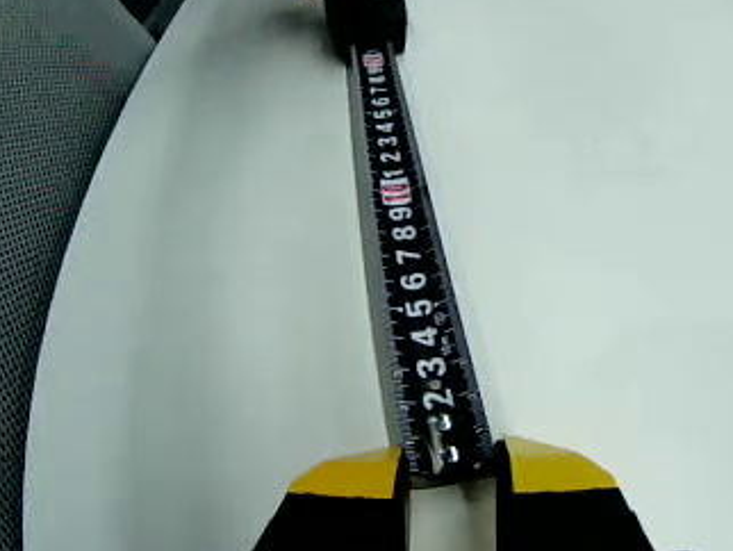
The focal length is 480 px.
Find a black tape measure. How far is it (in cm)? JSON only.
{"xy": [426, 367], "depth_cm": 13.4}
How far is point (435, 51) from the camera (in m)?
0.26
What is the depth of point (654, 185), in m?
0.19
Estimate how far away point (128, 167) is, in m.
0.22
